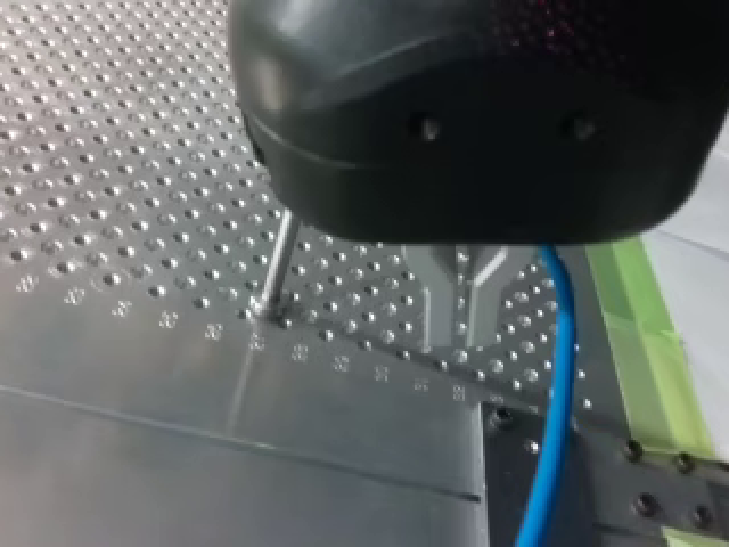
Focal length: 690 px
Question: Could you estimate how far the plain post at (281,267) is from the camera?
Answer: about 12.6 in

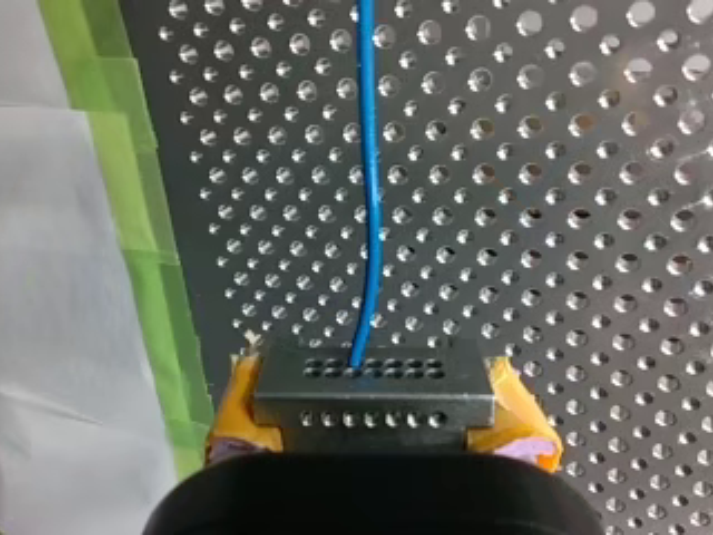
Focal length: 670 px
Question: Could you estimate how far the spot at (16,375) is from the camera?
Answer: about 21.4 in

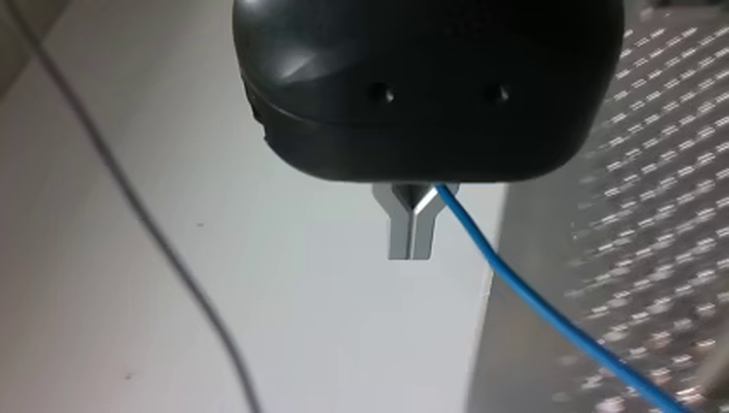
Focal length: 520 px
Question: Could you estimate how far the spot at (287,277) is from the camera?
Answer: about 14.7 in

